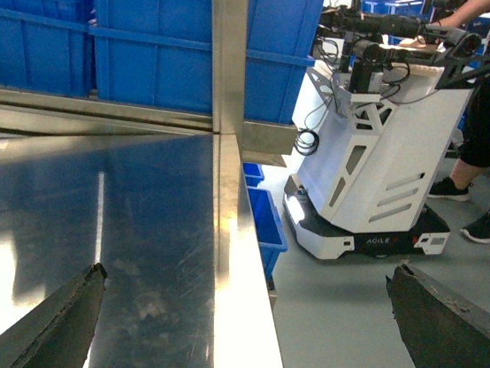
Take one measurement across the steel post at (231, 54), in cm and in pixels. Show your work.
Real size ≈ 6.2 cm
Edges: (213, 54), (246, 54)
Size in pixels = 246 - 213 = 33 px
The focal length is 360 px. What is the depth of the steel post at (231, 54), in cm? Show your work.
Distance = focal length × real size / size in pixels = 360 × 6.2 / 33 = 67.6 cm
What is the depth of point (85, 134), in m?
0.768
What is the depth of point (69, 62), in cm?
81.2
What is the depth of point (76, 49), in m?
0.799
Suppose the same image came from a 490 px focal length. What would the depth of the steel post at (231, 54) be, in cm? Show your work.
Distance = focal length × real size / size in pixels = 490 × 6.2 / 33 = 92.1 cm
